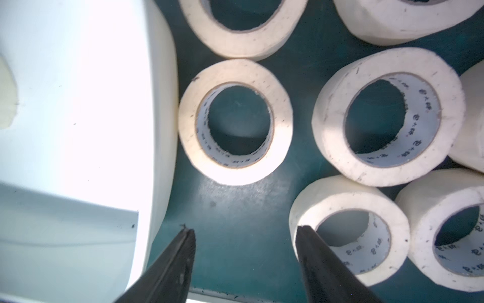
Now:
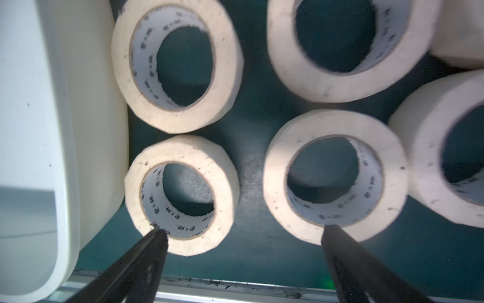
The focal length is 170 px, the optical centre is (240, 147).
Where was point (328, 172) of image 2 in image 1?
[342, 223]
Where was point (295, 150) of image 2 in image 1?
[326, 214]
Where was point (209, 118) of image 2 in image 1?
[258, 177]
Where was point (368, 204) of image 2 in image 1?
[374, 260]
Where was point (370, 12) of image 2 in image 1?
[401, 107]
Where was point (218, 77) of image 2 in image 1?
[272, 147]
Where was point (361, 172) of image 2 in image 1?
[369, 228]
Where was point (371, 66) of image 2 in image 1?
[398, 163]
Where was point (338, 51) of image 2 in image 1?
[370, 132]
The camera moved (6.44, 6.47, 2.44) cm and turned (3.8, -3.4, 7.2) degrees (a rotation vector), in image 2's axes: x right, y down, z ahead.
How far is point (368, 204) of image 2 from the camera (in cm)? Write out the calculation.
Match in image 1: (374, 260)
Lens distortion: small, but non-square pixels can throw off triangulation
Depth ≈ 15.3 cm
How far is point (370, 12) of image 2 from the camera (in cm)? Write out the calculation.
Match in image 1: (401, 107)
Lens distortion: small, but non-square pixels can throw off triangulation
Depth ≈ 15.6 cm
